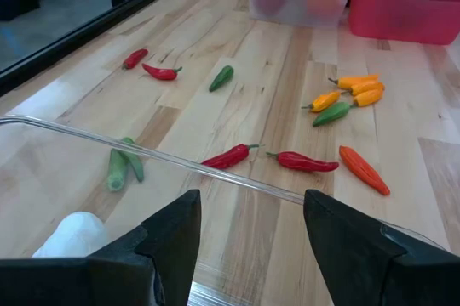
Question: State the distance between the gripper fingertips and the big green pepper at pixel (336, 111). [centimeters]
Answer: 24.2 centimeters.

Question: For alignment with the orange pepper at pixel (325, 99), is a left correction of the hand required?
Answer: No.

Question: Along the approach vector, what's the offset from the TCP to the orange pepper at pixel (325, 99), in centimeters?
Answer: 23.4 centimeters.

